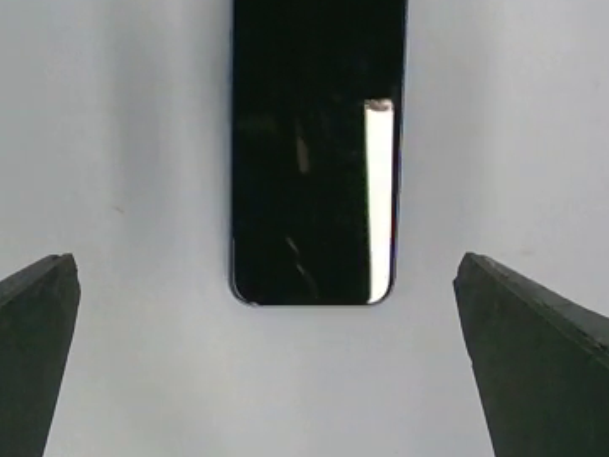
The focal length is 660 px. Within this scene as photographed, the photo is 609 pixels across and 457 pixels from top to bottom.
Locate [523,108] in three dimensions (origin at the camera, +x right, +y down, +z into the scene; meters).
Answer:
(0.093, -0.051, 0.283)

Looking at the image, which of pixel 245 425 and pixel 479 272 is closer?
pixel 479 272

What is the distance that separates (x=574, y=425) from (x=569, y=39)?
22.5 centimetres

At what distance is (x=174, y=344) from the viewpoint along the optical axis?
0.931ft

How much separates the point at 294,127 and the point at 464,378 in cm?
13.7

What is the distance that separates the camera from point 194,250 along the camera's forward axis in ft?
0.909

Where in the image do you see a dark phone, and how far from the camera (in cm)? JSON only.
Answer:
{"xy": [317, 123], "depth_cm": 26.7}

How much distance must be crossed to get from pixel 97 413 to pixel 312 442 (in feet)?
0.315

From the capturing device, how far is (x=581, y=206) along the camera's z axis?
0.294m

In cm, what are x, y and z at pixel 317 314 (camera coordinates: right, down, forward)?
(0.5, 3.7, 28.9)

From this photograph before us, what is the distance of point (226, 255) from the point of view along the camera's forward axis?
27.9 centimetres

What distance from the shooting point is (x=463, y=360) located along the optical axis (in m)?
0.302

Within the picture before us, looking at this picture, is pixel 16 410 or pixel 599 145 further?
pixel 599 145

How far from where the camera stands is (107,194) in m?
0.268

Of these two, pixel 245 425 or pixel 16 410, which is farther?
pixel 245 425

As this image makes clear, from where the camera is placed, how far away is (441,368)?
301 millimetres

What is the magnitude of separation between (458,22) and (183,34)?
0.373ft

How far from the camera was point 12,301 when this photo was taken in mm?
112
